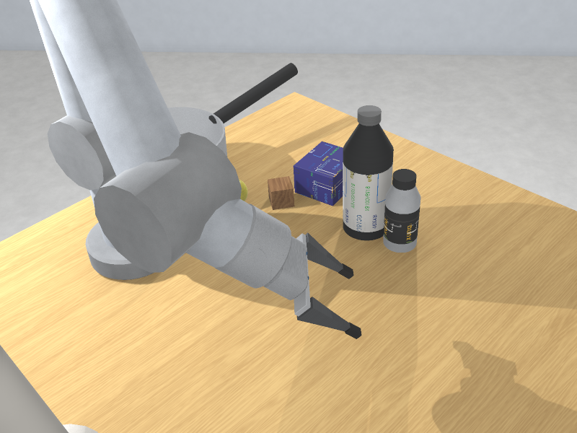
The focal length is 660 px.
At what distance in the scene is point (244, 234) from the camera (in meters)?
0.61

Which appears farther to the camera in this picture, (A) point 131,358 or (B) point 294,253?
(A) point 131,358

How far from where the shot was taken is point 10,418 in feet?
1.52

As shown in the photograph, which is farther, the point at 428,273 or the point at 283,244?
the point at 428,273

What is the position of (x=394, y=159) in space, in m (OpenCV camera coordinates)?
(0.173, -0.094, 1.084)

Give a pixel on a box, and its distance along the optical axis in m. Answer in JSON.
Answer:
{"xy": [320, 174], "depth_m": 0.970}

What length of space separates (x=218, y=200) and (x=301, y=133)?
0.58m

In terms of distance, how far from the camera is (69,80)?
0.73 meters

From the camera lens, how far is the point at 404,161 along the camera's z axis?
1.08 m

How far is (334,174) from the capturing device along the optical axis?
3.177ft

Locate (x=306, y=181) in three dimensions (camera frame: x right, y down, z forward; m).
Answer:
(0.028, -0.052, 0.994)

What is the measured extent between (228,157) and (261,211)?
0.49 metres

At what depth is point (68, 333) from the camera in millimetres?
814

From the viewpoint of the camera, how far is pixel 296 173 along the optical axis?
1.00m

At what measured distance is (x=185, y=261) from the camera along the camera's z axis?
909 mm

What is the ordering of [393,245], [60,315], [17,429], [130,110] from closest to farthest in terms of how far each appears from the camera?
[17,429]
[130,110]
[60,315]
[393,245]

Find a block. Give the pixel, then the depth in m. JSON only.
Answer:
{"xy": [280, 193], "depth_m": 0.975}

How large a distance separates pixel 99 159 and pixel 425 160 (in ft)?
1.78

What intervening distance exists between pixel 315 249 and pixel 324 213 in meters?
0.27

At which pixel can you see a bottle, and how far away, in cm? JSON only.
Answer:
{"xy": [402, 212], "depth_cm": 86.0}
